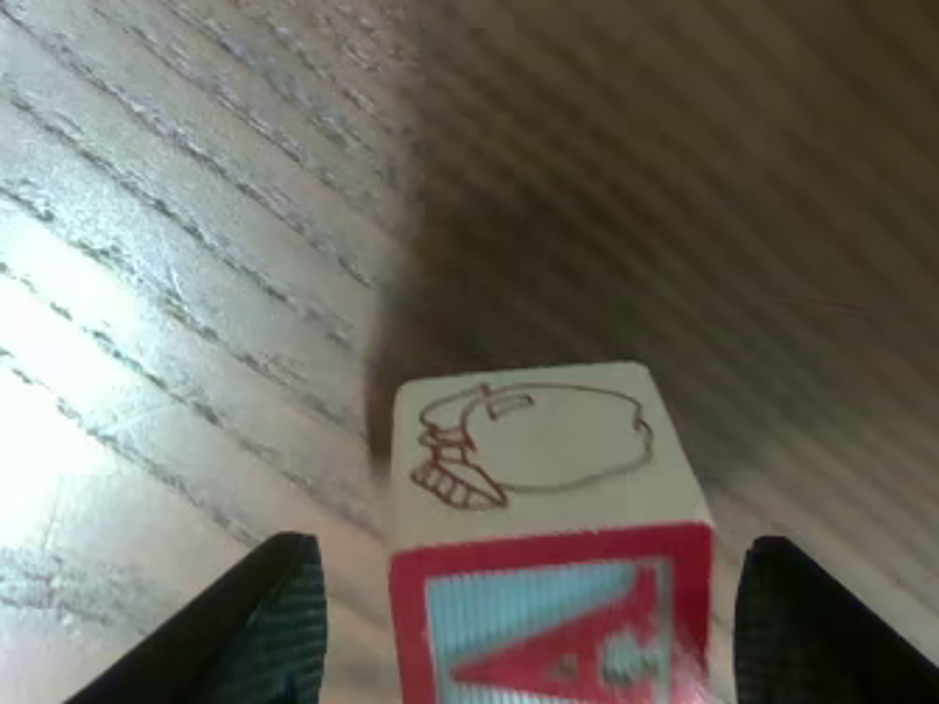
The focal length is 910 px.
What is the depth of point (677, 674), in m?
0.087
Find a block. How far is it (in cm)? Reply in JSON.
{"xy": [549, 504], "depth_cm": 8.4}
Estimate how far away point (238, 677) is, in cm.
7.1
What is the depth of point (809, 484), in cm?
11.8
